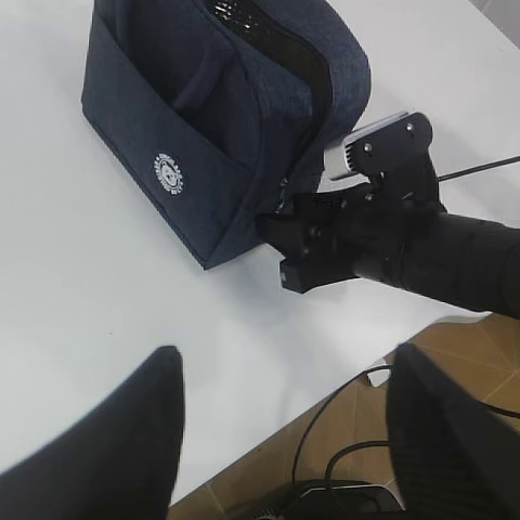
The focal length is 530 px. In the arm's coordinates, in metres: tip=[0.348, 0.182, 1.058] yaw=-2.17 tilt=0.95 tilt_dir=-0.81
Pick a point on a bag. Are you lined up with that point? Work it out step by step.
Bag: at (218, 100)
Spot straight below the gripper: (154, 508)
Error right in the picture ~ -0.004 m
Error up in the picture ~ 0.230 m
Picture right, in the arm's axes = (cos(yaw), sin(yaw)) = (cos(-2.17), sin(-2.17)) = (-0.564, -0.826)
Picture up, in the arm's axes = (-sin(yaw), cos(yaw)) = (0.826, -0.564)
Move = error right * picture right + error up * picture up = -0.004 * (-0.564, -0.826) + 0.230 * (0.826, -0.564) = (0.192, -0.126) m
Goal = tip + move = (0.348, 0.182) + (0.192, -0.126) = (0.540, 0.056) m
Distance to move = sqrt(0.192**2 + (-0.126)**2) = 0.230 m
Lined up (within 0.02 m)? 0.230 >= 0.02, so no
